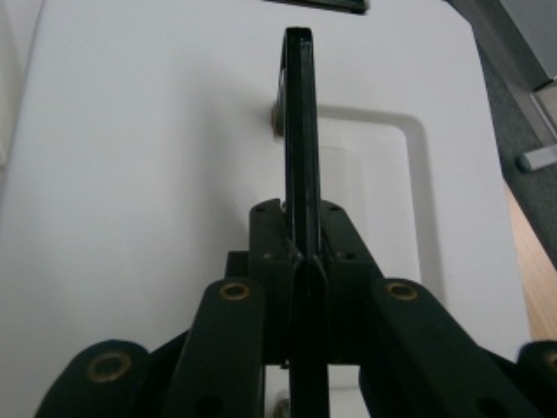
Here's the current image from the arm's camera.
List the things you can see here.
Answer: Black gripper, thin dark object, white surface, part of another dark object, grey floor
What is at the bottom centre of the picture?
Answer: It is a black robot gripper with brass-coloured rings at its joints.
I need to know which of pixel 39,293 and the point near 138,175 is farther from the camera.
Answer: The point near 138,175
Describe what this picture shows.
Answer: A black gripper holds a thin, dark, flat object on edge above a white surface with a shallow recessed area.
